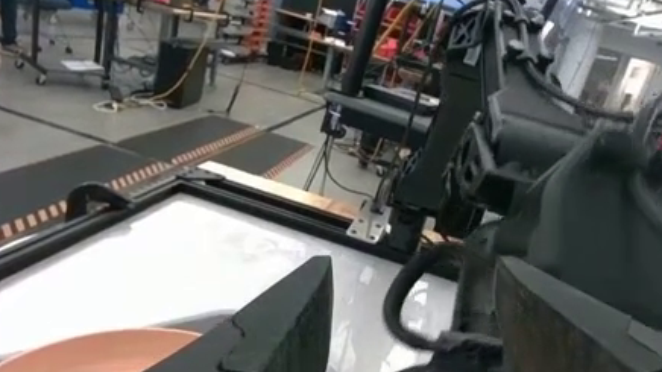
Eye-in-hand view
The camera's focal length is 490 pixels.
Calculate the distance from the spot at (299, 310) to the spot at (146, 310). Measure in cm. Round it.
Around 53 cm.
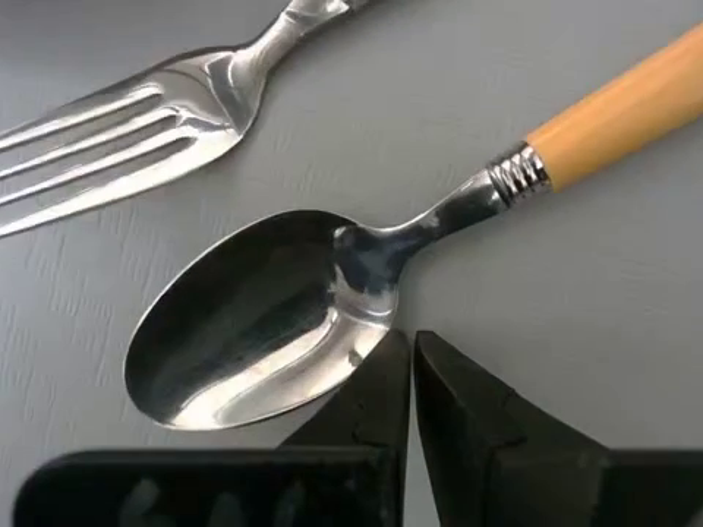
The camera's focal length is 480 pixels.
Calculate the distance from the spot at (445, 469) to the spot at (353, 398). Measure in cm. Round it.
Around 2 cm.
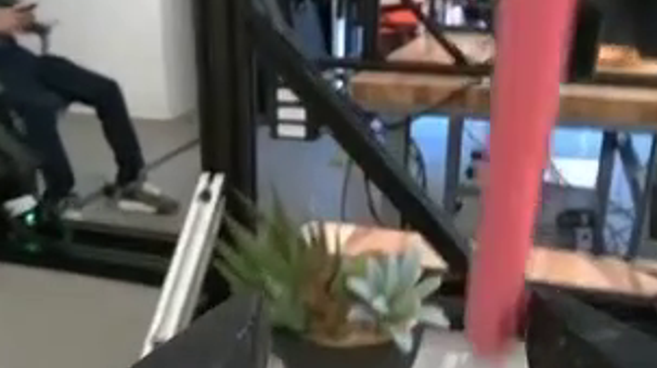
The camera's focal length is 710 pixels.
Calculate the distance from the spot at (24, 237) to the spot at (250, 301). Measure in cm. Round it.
Around 62 cm.
